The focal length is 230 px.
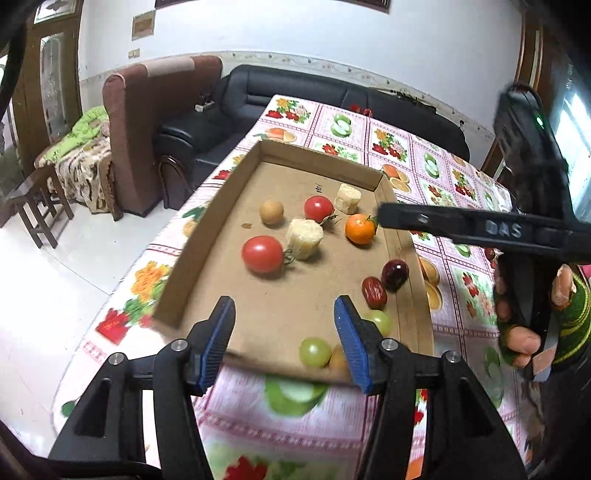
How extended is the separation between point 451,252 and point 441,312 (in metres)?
0.128

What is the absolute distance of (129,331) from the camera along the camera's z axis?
14.1 cm

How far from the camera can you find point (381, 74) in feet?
4.002

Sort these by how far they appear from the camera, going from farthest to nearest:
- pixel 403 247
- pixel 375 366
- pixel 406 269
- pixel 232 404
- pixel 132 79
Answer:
1. pixel 132 79
2. pixel 403 247
3. pixel 406 269
4. pixel 232 404
5. pixel 375 366

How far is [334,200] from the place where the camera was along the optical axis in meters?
0.304

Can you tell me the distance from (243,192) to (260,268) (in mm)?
131

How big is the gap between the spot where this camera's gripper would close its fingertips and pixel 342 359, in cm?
6.3

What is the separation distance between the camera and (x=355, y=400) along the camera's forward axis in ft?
0.455

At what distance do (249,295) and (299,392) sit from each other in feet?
0.293

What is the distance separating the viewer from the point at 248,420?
0.392 ft

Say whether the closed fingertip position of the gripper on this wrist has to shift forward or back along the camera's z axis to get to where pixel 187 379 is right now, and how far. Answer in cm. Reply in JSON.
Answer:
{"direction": "back", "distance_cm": 6.9}

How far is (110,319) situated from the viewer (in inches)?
5.60

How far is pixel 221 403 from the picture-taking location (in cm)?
12.5

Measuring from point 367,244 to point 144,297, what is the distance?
9.46 inches

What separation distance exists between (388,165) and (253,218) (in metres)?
0.338

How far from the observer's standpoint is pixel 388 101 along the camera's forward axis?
1.203 metres

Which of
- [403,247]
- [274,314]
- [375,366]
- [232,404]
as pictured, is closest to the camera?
[375,366]

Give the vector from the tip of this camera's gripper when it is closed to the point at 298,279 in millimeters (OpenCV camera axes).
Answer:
(14, -1, 75)

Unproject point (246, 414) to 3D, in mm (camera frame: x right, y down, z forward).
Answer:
(-26, 119, 122)

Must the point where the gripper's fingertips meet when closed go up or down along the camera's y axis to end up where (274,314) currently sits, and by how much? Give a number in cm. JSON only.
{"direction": "down", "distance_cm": 2.4}

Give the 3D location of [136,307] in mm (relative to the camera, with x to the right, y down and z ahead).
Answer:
(-124, 55, 157)

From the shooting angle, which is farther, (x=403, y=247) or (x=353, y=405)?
(x=403, y=247)

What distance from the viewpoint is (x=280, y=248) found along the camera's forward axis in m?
0.194

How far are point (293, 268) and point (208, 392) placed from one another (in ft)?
0.436

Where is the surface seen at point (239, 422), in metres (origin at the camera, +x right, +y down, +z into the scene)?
(-0.031, 0.123, 0.117)

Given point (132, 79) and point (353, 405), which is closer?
point (353, 405)

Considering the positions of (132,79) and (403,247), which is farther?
(132,79)
